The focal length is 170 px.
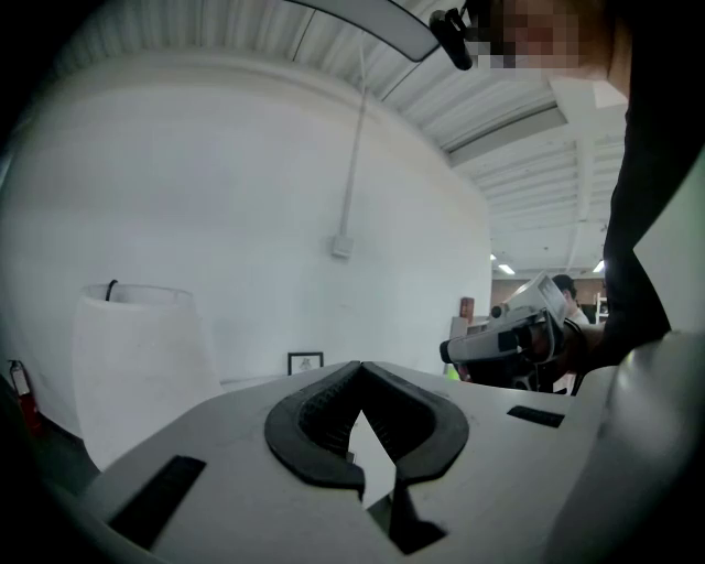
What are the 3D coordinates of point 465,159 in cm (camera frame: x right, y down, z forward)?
(102.5, -115.2, 120.9)

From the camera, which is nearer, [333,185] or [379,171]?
[333,185]

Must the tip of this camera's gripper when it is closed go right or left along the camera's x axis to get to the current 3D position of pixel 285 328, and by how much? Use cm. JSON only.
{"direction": "left", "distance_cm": 29.8}

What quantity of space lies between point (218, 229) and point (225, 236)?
3.8 centimetres

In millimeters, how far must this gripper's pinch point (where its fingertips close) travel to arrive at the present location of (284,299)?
605

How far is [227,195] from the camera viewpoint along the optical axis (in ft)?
1.70

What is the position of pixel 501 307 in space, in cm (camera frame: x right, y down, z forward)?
(20.1, 3.9, 18.8)

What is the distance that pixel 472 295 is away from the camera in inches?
56.01

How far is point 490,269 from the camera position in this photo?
1.73 metres

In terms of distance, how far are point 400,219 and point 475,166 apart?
1.41 meters

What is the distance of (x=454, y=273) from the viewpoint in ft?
4.10

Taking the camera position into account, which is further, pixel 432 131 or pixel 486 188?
pixel 486 188

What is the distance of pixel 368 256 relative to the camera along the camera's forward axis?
0.83 metres

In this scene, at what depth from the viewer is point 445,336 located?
3.862ft

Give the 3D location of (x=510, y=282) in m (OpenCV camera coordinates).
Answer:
(5.101, 0.078, 4.396)

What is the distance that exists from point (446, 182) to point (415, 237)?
2.579 ft

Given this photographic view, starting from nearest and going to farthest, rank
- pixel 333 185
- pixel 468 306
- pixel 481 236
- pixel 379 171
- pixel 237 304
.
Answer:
1. pixel 237 304
2. pixel 333 185
3. pixel 379 171
4. pixel 468 306
5. pixel 481 236

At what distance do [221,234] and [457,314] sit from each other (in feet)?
5.33

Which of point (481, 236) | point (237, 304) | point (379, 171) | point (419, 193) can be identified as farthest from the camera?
point (481, 236)

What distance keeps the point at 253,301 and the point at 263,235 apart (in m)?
0.26

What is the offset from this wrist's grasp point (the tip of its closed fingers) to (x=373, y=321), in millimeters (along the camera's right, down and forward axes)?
(78, 159, 734)

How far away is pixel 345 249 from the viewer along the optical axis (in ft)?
2.39

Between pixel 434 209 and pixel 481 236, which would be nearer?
pixel 434 209

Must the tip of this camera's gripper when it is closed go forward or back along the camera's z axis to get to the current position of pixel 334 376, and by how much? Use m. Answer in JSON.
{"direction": "back", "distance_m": 0.022}

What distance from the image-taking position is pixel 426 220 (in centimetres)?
108.3

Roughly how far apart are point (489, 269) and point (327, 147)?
210.0 cm

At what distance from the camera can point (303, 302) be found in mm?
673
